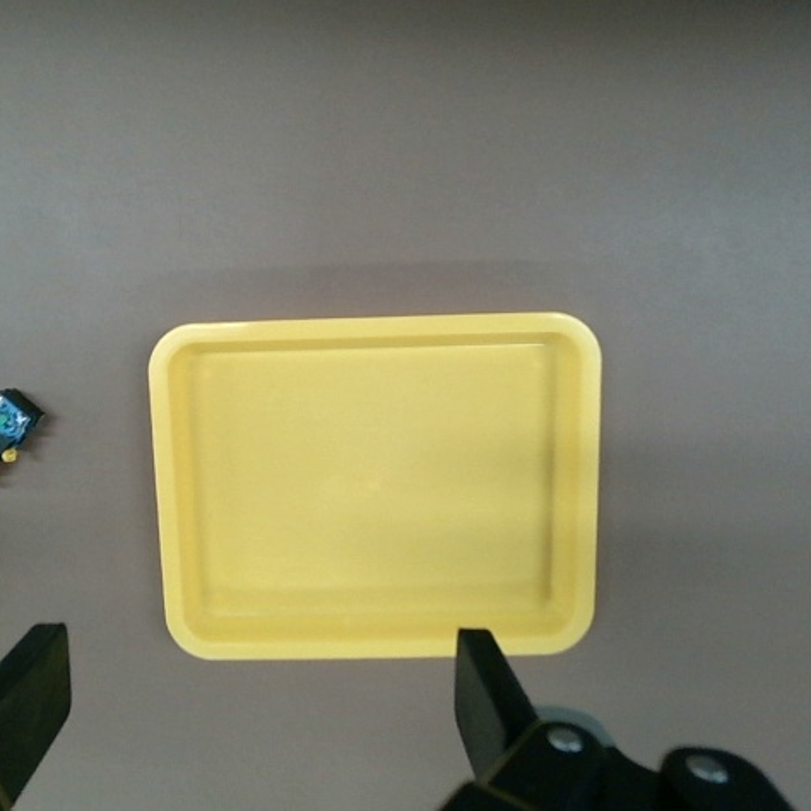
Check whether the end effector's approach axis comes within 3.4 cm of the yellow tray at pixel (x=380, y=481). True or false?
Answer: False.
depth of the yellow tray
Give it in centimeters.
Answer: 52.9 cm.
